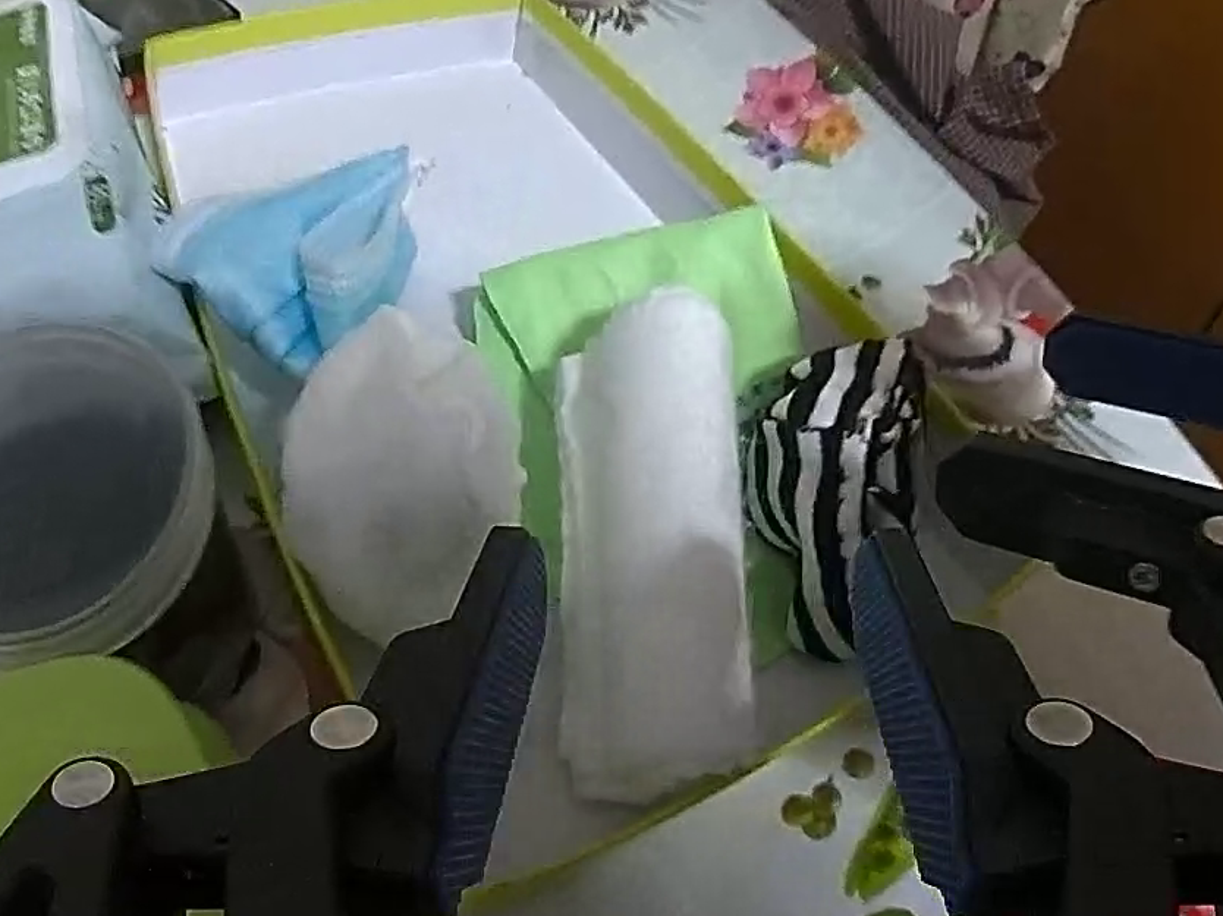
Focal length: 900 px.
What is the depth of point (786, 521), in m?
0.187
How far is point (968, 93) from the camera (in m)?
0.609
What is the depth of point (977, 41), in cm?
88.4
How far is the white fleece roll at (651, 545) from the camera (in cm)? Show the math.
True span ≈ 3.6 cm
Edges: (563, 546), (742, 544)
Apparent span = √((742 − 563)² + (546 − 544)²) = 179 px
Distance from the camera = focal length × true span ÷ apparent span = 900 × 3.6 ÷ 179 = 18.1 cm
